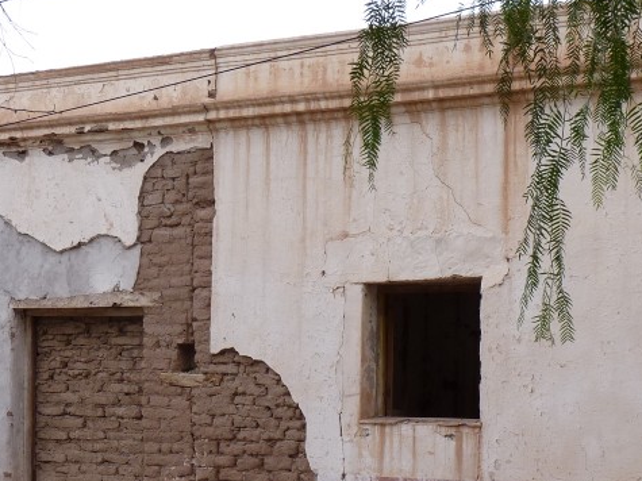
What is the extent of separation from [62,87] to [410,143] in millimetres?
3526

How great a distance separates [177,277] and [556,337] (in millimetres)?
3360

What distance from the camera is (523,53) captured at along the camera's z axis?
417 centimetres

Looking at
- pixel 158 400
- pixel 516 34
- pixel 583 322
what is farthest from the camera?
pixel 158 400

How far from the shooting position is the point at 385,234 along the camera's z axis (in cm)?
1029

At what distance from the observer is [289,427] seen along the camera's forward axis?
34.6ft

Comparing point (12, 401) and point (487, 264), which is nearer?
point (487, 264)

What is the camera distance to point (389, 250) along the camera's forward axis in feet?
33.7

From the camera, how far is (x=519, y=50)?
13.8 feet

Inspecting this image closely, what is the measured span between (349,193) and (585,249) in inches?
78.1

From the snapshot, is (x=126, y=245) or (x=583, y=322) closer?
(x=583, y=322)

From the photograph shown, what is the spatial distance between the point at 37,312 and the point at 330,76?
3.60 m

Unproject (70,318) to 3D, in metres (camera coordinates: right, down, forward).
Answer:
(-2.23, 0.69, 12.05)

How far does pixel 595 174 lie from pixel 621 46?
0.61m

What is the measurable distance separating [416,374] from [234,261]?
2.05 m

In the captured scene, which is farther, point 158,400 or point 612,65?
point 158,400

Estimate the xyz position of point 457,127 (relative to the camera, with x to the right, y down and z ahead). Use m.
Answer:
(1.01, -0.83, 10.03)

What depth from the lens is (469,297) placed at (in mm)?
12628

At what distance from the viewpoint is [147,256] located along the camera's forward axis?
1141cm

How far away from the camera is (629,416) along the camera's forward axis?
30.3ft

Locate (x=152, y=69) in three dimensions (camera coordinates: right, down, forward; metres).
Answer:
(-1.42, -1.44, 11.58)

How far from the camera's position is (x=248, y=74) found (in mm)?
11048

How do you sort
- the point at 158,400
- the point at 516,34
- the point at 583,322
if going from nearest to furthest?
the point at 516,34, the point at 583,322, the point at 158,400
